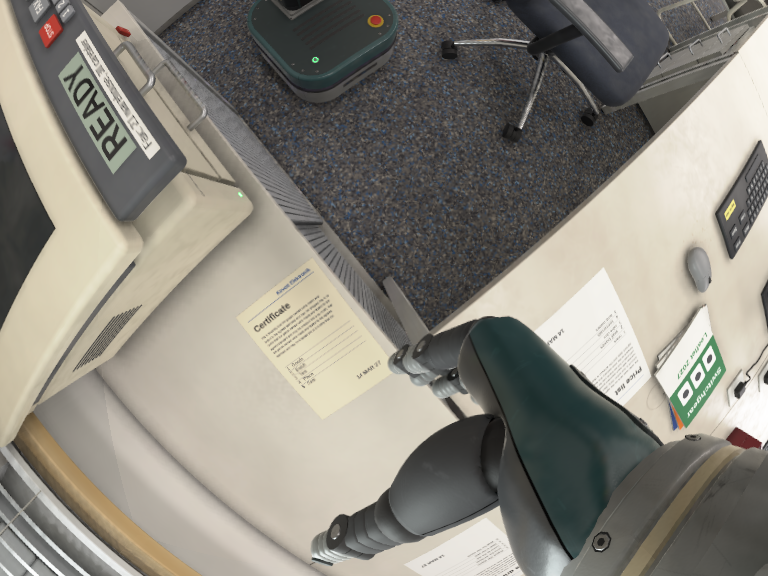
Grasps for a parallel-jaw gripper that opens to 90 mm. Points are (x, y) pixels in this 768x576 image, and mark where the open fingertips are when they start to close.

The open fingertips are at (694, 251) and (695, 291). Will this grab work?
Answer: No

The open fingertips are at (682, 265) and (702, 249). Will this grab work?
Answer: Yes

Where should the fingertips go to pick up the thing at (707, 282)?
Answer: [[685, 275], [699, 243]]

